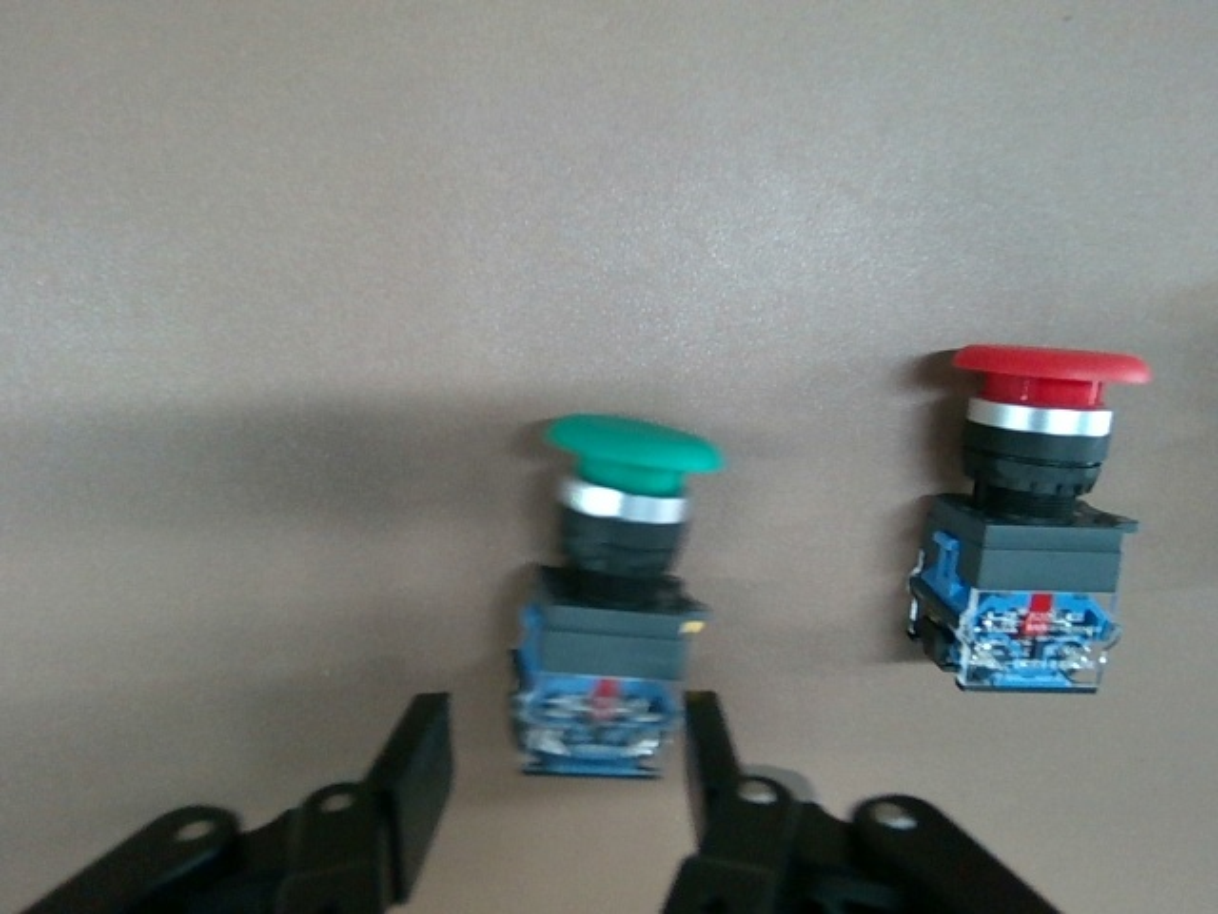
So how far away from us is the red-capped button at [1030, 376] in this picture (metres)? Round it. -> 0.15
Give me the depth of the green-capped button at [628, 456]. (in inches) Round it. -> 6
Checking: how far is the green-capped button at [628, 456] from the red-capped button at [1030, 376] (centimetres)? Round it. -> 9
